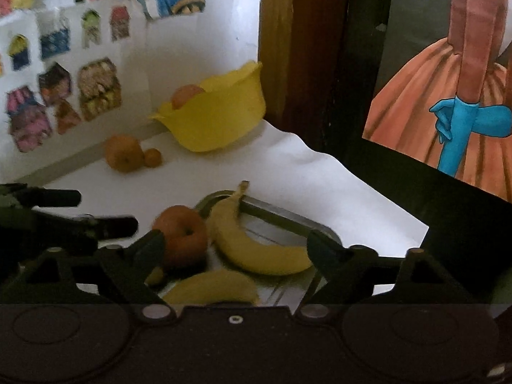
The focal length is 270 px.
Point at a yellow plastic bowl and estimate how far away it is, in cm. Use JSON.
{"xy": [219, 117], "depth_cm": 40.5}
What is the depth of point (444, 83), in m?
0.50
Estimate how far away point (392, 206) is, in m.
0.35
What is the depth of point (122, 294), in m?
0.06
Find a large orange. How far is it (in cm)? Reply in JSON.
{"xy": [124, 153], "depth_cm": 41.8}
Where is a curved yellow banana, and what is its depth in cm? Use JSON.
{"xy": [251, 245], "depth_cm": 29.1}
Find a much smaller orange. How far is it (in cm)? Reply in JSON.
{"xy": [153, 158], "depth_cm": 44.6}
